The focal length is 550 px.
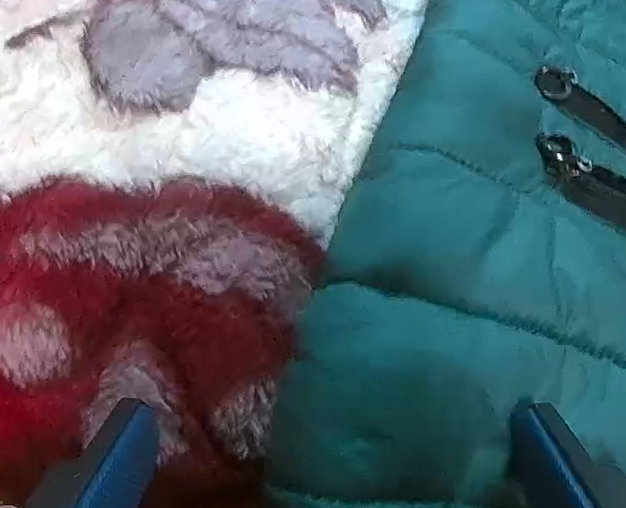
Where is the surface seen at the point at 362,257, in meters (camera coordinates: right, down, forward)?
(0.011, 0.001, 0.122)

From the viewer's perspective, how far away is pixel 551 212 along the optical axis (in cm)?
14.1

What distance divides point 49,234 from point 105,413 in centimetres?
4.6

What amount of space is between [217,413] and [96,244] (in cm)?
5.0

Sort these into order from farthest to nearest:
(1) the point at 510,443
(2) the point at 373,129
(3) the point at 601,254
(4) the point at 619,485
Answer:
1. (2) the point at 373,129
2. (3) the point at 601,254
3. (1) the point at 510,443
4. (4) the point at 619,485

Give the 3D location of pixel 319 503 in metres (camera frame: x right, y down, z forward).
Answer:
(0.001, 0.048, 0.099)

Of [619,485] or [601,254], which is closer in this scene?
[619,485]

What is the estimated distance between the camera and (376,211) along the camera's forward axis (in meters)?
0.127

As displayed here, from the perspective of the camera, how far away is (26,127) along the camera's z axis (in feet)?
0.454

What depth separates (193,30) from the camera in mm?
162

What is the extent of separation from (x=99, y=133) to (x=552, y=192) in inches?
5.02

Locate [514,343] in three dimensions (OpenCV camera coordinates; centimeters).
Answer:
(4.6, 2.0, 11.9)

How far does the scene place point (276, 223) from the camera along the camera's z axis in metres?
0.137

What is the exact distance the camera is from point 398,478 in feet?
0.338

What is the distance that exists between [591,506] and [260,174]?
0.354 feet

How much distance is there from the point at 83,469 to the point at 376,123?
122 mm

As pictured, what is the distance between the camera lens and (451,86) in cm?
14.9

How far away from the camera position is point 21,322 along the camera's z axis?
119mm

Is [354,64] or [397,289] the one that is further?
[354,64]

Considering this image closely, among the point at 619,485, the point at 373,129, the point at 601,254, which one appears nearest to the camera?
the point at 619,485

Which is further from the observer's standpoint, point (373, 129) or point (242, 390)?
point (373, 129)

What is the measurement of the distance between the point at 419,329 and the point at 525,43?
11.8cm

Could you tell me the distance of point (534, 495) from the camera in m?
0.096
